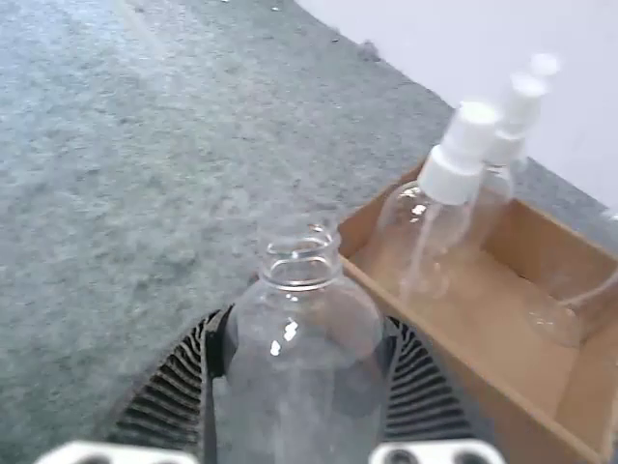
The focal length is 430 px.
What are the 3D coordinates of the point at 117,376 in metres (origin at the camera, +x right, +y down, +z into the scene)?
(-0.095, 0.068, 0.206)

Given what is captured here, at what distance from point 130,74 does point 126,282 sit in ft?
0.739

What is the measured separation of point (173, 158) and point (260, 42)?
23.7 cm

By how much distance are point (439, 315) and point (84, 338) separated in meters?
0.203

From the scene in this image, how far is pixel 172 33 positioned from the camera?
456mm

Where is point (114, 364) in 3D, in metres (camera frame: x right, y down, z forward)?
(-0.097, 0.063, 0.209)

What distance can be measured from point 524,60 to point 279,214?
30.4cm

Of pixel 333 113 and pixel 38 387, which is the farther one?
pixel 333 113

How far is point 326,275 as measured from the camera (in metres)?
0.120

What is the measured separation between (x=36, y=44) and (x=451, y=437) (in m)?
0.455

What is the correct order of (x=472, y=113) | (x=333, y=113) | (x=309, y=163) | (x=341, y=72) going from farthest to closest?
(x=341, y=72)
(x=333, y=113)
(x=309, y=163)
(x=472, y=113)

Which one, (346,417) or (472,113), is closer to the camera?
(346,417)

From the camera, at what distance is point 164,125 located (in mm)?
346

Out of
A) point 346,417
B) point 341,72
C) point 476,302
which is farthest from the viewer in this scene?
point 341,72

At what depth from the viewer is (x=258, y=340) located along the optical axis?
0.113m

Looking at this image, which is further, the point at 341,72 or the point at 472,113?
the point at 341,72

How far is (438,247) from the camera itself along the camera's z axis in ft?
0.712

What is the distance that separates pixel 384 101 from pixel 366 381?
0.404 meters

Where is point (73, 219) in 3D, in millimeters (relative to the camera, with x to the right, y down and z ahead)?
(-146, -8, 262)

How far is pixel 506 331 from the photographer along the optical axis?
283 millimetres

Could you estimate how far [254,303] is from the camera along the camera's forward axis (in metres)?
0.118

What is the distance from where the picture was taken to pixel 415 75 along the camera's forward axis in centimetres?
52.3

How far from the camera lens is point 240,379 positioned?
0.114m
